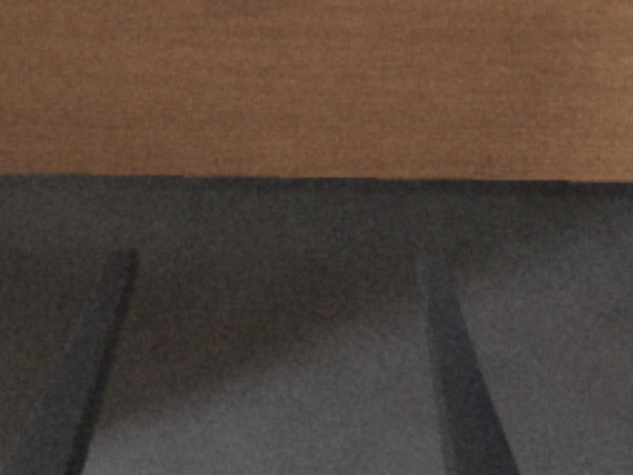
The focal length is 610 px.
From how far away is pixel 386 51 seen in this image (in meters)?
0.37

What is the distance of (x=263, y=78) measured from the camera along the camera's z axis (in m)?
0.39

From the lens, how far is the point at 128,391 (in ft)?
1.39

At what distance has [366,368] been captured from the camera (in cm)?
43.2
